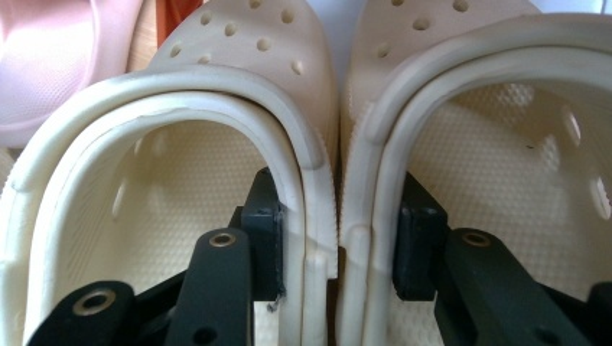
What's the range from the camera to the spot at (94, 65)? Use a full sentence. Answer: The range from the camera to the spot at (94, 65) is 0.216 meters.
Please report the distance between the lens and the spot at (529, 74). Use a full sentence. Answer: The spot at (529, 74) sits 0.071 meters from the camera.
Is the separation between the spot at (407, 116) and the camera under 0.04 meters? Answer: No
Which has more distance from the camera: the spot at (505, 64) or the spot at (35, 46)? Use a full sentence. Answer: Between the spot at (35, 46) and the spot at (505, 64), the more distant from the lens is the spot at (35, 46).
